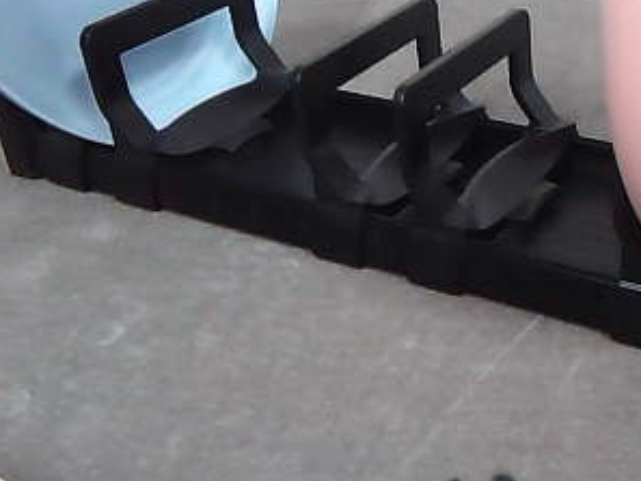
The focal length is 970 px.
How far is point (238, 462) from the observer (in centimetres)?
30.6

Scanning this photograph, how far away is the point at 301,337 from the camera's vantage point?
35.9 centimetres

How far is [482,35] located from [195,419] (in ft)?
0.624

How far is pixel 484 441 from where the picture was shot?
11.79 inches

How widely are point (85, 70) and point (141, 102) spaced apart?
27 millimetres

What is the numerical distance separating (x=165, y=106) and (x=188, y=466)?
0.227m

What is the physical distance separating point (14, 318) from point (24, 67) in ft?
0.385

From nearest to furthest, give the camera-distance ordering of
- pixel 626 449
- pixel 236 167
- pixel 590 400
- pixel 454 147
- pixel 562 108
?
pixel 626 449, pixel 590 400, pixel 454 147, pixel 236 167, pixel 562 108

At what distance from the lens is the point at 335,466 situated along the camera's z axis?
29.9cm

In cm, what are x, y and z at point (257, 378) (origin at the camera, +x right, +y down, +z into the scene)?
(-2.1, 4.7, 34.1)

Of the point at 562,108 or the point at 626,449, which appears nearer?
the point at 626,449

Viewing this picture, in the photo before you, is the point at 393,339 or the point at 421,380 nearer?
the point at 421,380

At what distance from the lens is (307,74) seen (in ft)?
1.230

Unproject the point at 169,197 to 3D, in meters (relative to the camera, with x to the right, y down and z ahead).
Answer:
(-0.066, -0.019, 0.449)

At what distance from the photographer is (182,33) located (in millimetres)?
502

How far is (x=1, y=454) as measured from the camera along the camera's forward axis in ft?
1.067

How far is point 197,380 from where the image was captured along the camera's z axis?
0.345m

